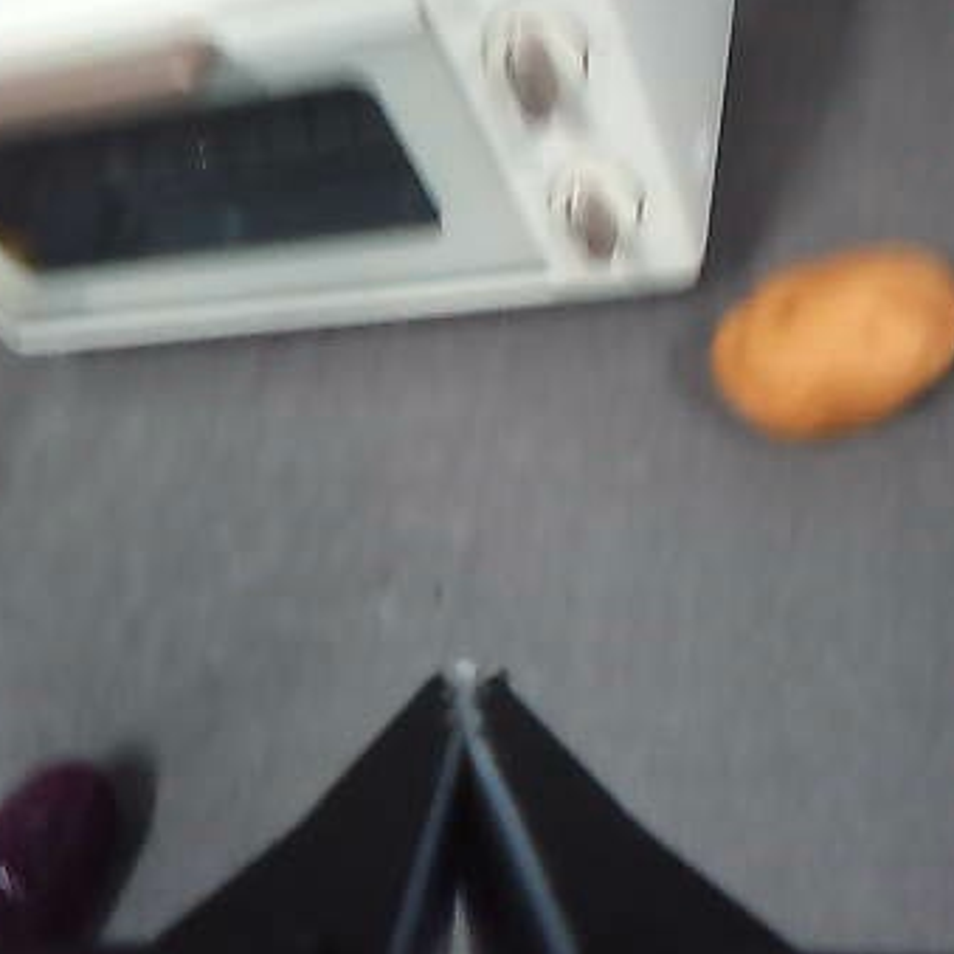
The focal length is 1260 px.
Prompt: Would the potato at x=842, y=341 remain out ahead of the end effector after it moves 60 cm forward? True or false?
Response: false

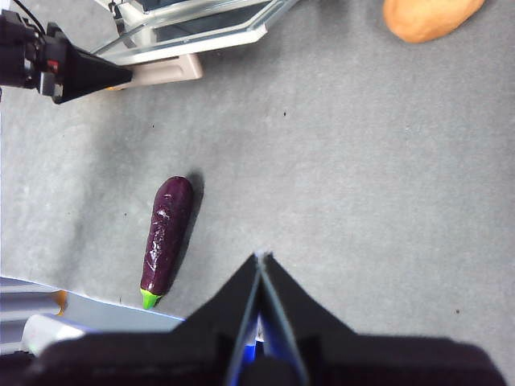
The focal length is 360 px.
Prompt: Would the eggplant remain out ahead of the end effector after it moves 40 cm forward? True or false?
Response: false

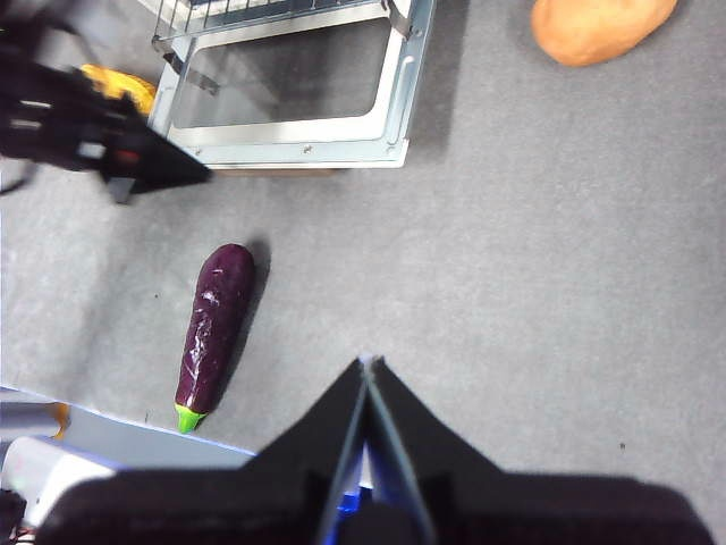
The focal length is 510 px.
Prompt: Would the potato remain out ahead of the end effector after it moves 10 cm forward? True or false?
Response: true

